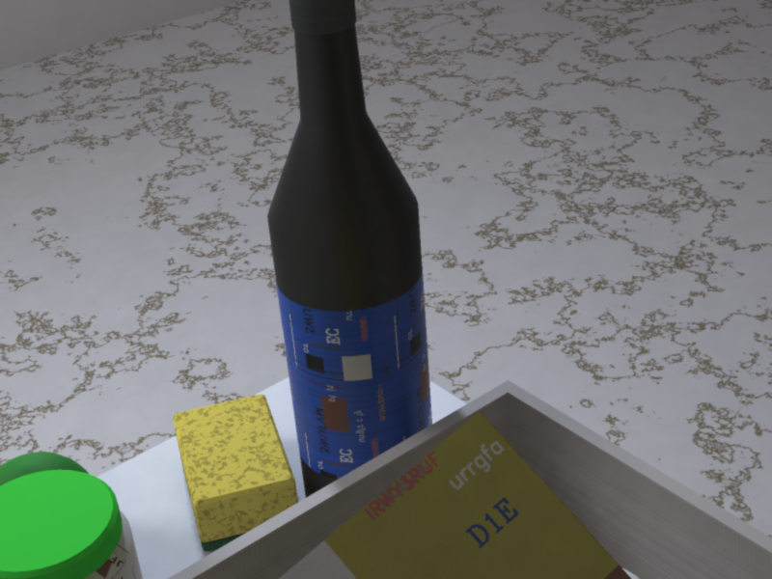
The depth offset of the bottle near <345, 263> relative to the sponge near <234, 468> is -0.096m.
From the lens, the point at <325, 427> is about 0.660m away.
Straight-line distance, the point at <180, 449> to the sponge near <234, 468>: 0.040m.
